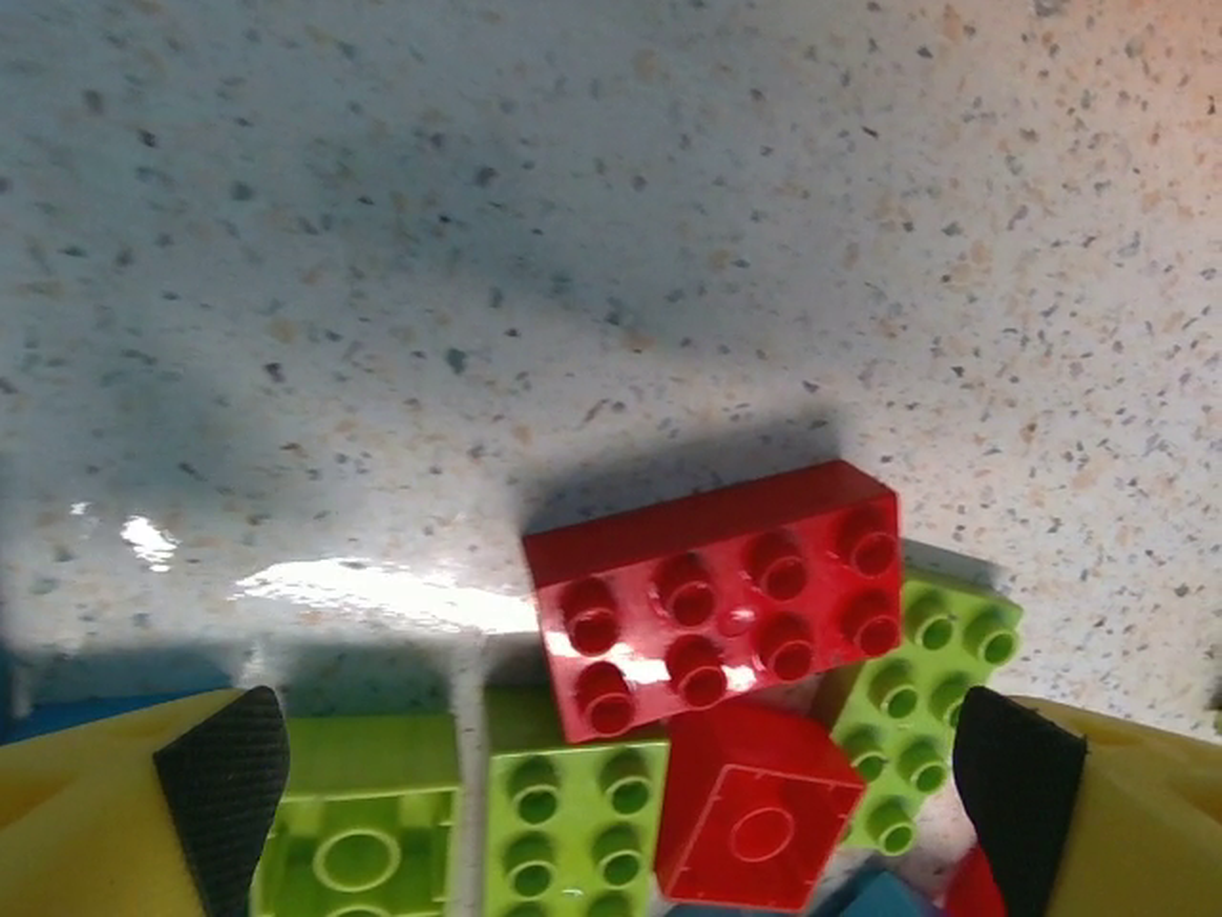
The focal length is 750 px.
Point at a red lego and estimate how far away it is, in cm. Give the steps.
Pixel: (690, 602)
Edge pixels: (544, 642), (899, 556)
Span in the image = √((899 − 544)² + (642 − 556)²) = 365 px
Actual span ≈ 6.1 cm
Depth = focal length × actual span ÷ span in the image = 750 × 6.1 ÷ 365 = 12.5 cm
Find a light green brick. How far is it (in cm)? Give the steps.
Pixel: (575, 810)
Edge pixels: (488, 802), (660, 803)
Span in the image = √((660 − 488)² + (803 − 802)²) = 172 px
Actual span ≈ 3.1 cm
Depth = focal length × actual span ÷ span in the image = 750 × 3.1 ÷ 172 = 13.5 cm
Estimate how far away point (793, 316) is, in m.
0.131
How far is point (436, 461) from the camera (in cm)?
12.5
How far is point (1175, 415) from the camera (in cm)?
15.8
